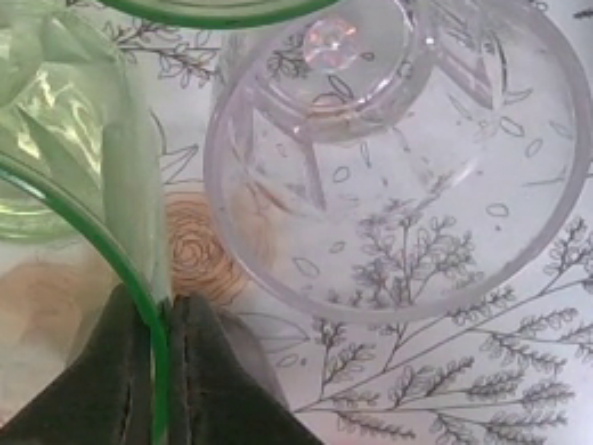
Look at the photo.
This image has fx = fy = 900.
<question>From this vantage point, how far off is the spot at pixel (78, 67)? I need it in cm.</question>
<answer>19.0cm</answer>
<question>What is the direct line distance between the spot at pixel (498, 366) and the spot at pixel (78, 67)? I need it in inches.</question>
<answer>5.9in</answer>
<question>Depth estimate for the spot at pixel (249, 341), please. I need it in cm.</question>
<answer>24.5cm</answer>
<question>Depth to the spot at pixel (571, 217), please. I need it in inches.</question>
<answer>9.7in</answer>
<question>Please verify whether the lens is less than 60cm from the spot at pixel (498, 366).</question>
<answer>yes</answer>
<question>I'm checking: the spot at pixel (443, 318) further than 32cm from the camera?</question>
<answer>no</answer>
